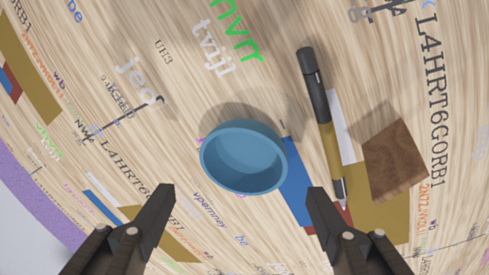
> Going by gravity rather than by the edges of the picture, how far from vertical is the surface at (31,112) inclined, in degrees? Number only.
90
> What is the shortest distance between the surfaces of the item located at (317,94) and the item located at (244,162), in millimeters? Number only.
24
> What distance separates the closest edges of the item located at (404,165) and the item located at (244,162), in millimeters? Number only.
49
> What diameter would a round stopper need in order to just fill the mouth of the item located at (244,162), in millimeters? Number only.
53
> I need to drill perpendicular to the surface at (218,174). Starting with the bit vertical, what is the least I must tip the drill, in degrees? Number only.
83
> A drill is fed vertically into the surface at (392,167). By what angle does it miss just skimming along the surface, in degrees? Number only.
0
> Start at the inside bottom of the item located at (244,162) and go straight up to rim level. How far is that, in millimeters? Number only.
16
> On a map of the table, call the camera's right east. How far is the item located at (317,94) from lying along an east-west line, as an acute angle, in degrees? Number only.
67
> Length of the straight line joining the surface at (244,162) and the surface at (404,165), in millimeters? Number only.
110
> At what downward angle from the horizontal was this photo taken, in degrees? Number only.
51
